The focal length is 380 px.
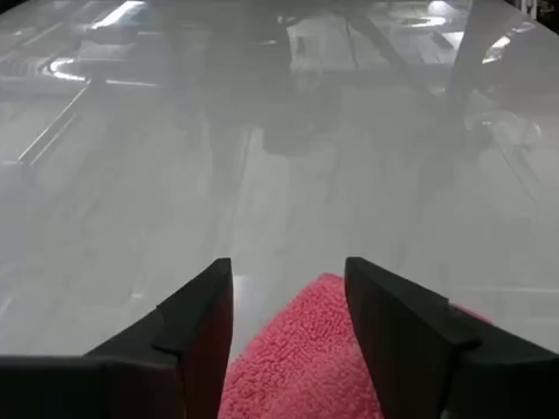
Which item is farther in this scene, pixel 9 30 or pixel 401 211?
pixel 9 30

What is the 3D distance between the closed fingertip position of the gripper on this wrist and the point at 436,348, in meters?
0.05

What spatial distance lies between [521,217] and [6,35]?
1.693 feet

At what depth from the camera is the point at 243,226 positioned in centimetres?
20.6

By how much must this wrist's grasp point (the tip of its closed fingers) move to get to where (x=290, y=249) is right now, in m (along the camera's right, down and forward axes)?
(0.003, 0.001, 0.086)

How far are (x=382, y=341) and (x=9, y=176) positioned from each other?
9.78 inches

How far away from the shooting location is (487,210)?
0.726 feet

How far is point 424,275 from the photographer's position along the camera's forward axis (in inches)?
7.38

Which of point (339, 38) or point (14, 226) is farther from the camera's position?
point (339, 38)

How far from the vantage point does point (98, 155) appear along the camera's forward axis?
0.807 ft

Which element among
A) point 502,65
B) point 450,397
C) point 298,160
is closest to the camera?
point 450,397

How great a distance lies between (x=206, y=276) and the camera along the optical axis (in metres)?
0.09

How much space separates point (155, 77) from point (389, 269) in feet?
0.85

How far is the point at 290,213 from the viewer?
214 mm

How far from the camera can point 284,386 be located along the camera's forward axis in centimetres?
14.7

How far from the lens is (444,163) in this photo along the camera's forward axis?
25.1cm

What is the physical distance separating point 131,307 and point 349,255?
109 millimetres

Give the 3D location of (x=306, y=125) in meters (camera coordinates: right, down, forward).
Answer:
(0.019, -0.062, 0.280)

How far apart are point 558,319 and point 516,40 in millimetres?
341

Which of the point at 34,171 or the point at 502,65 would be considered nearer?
the point at 34,171

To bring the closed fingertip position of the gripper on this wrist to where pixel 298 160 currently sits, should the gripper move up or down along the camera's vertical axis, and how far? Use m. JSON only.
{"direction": "up", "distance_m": 0.053}

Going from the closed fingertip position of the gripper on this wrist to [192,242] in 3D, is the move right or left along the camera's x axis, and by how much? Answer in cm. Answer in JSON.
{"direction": "left", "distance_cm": 4.8}

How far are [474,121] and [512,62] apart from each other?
125 mm

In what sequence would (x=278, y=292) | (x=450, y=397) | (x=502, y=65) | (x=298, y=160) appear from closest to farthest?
(x=450, y=397), (x=278, y=292), (x=298, y=160), (x=502, y=65)

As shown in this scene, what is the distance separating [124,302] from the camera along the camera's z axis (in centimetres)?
16.9

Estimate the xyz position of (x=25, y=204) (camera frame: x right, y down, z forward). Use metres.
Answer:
(-0.151, -0.003, 0.211)

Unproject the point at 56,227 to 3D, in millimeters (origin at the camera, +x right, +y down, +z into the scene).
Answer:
(-124, 10, 200)
